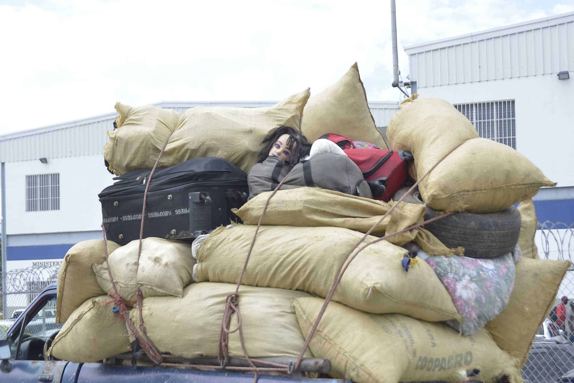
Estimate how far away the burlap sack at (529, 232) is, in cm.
506.2
